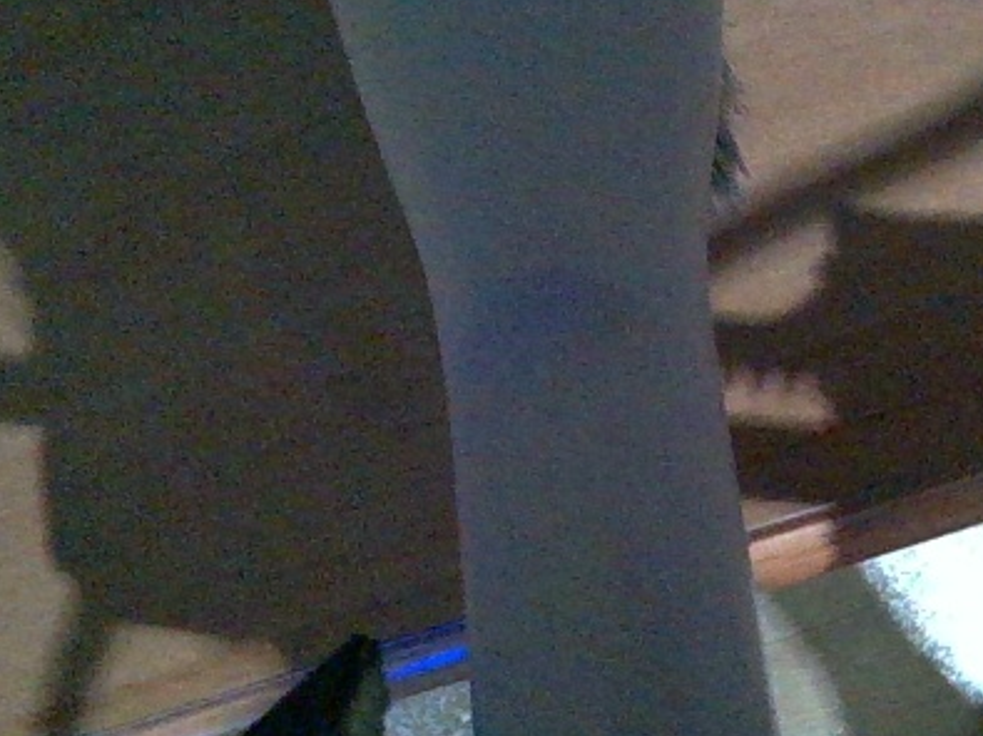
To point directly at the pale handle at [598, 471], which way does the arm need to shift in the wrist camera view, upward or downward?
Answer:
up
Which side of the fingers is the pale handle at [598, 471] on, and how far over in mm? Digits only. Count right as positive.
Answer:
-10
